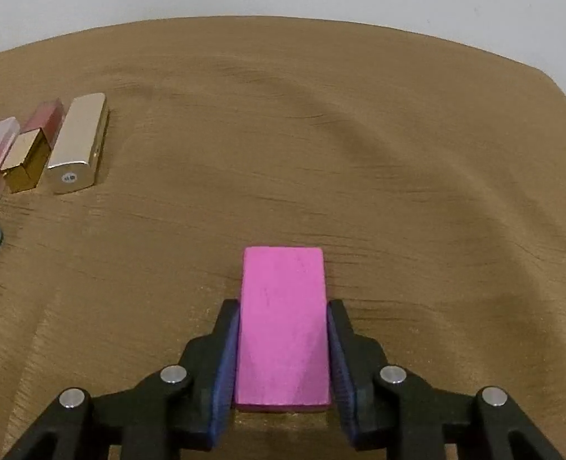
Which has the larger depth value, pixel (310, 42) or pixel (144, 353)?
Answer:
pixel (310, 42)
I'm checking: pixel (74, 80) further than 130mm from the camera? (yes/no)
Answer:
yes
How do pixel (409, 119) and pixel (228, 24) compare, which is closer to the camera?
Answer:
pixel (409, 119)
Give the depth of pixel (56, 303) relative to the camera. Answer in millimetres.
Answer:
124
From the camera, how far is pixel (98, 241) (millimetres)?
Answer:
145
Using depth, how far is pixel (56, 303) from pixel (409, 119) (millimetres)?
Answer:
225
